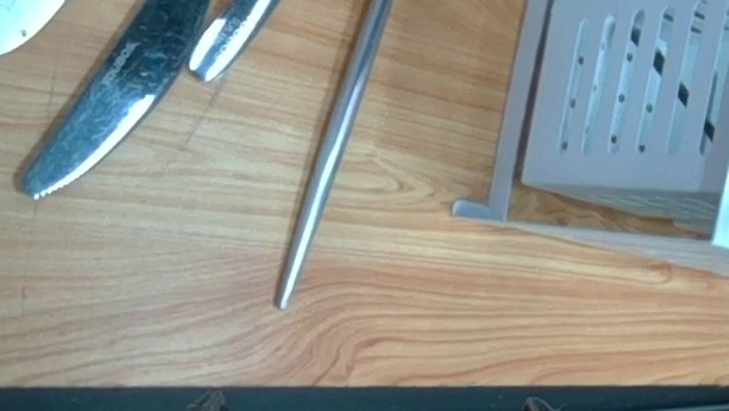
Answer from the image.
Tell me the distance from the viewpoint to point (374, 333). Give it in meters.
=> 0.362
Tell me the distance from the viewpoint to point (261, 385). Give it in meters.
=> 0.338
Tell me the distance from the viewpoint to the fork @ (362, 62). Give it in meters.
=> 0.345
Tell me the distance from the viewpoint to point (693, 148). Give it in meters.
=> 0.290
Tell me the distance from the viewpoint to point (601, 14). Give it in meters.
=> 0.338
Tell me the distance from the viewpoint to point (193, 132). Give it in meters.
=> 0.318
